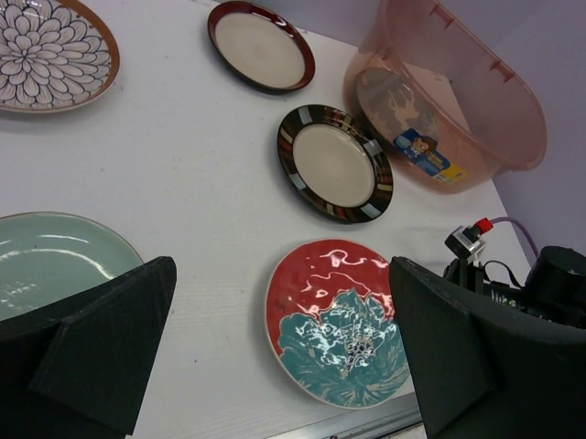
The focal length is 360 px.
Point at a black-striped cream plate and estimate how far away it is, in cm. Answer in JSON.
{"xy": [334, 162], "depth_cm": 59.6}
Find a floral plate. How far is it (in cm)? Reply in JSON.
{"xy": [334, 337], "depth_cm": 45.1}
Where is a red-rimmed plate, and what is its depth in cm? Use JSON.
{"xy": [261, 46], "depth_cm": 63.1}
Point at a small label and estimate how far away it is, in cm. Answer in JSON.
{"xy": [417, 146], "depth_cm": 60.7}
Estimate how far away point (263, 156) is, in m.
0.537
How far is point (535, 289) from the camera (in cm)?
43.9
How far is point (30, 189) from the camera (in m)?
0.374
